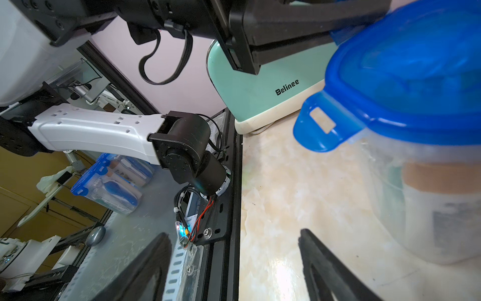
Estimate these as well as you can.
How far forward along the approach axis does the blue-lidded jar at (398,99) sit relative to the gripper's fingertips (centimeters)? 1.2 centimeters.
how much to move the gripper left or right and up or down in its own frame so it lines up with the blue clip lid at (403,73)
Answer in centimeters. Right by 7.8 centimeters / up by 8.0 centimeters.
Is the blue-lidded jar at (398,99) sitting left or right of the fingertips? Right.
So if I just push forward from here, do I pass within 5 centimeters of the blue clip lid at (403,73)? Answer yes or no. No.
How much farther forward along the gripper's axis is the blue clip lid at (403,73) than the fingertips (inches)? 0.9 inches.
